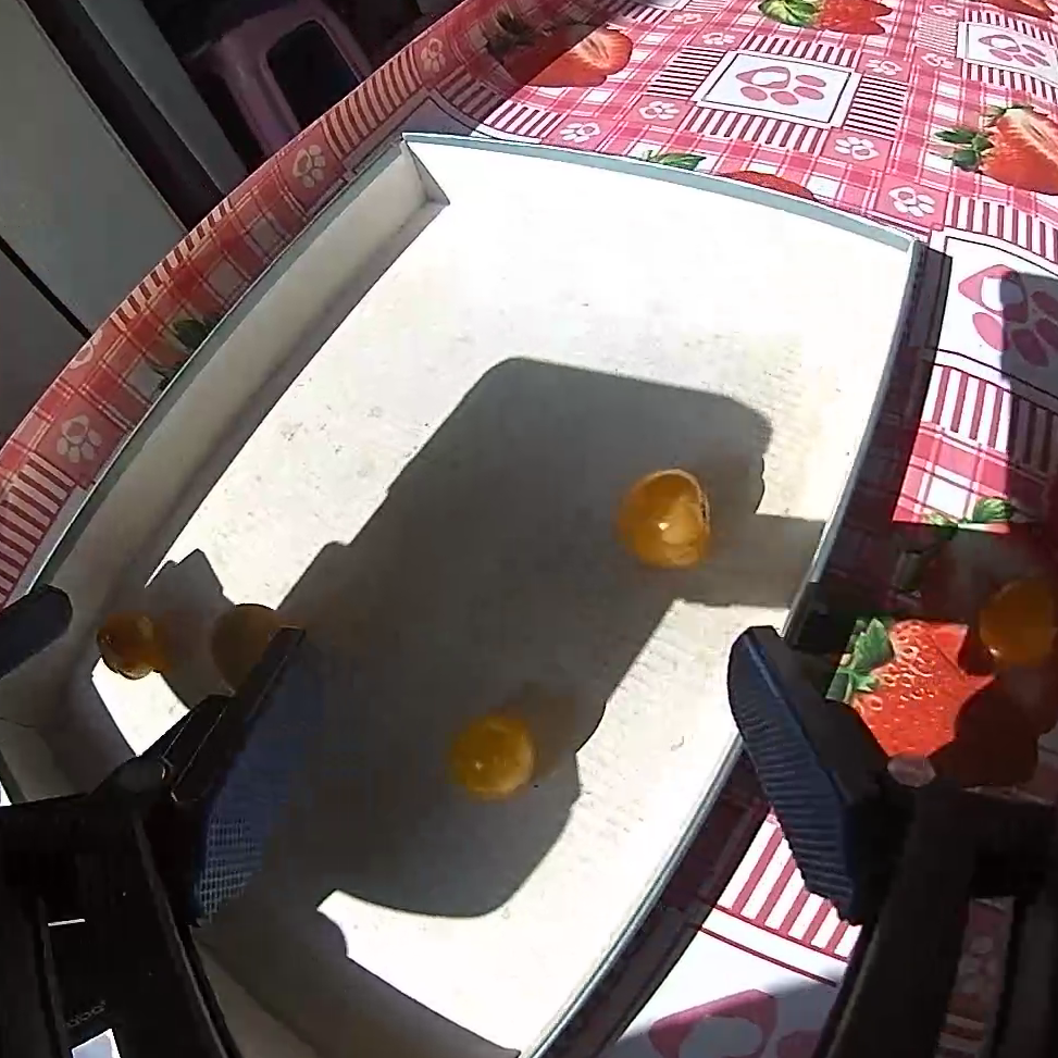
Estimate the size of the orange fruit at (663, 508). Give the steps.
Real size ~ 2.3 cm
Edges: (663, 471), (663, 567)
Size in the image = 567 - 471 = 96 px
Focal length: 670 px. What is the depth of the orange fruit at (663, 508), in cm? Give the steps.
Depth = focal length * real size / size in the image = 670 * 2.3 / 96 = 16.1 cm
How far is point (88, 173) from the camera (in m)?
0.919
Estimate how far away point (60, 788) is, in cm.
16.8
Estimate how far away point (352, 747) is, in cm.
16.5
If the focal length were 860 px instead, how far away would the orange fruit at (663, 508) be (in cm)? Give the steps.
Depth = focal length * real size / size in the image = 860 * 2.3 / 96 = 20.6 cm
